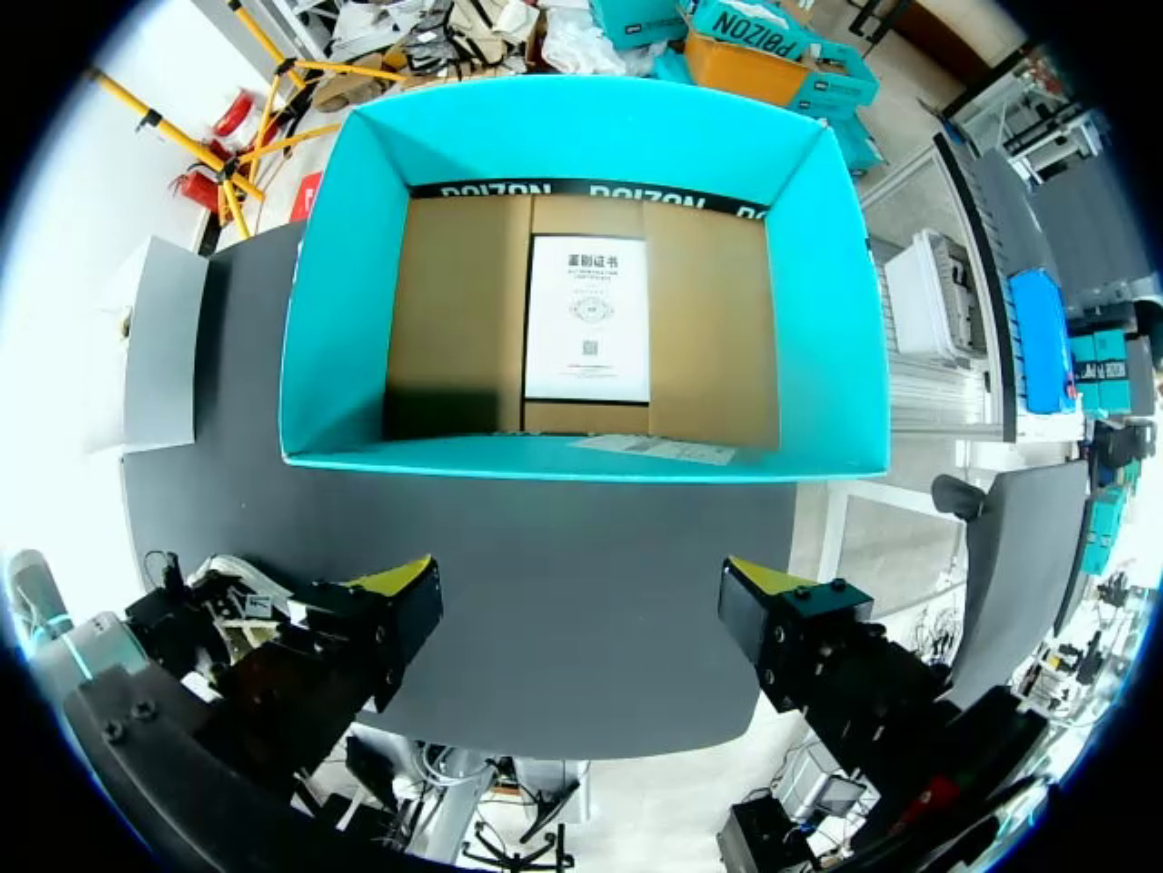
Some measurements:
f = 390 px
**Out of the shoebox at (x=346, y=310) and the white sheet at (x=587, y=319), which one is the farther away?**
The white sheet.

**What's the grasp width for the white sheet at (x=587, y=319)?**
0.112 m.

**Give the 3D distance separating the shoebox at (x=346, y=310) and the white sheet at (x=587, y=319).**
0.216 m.

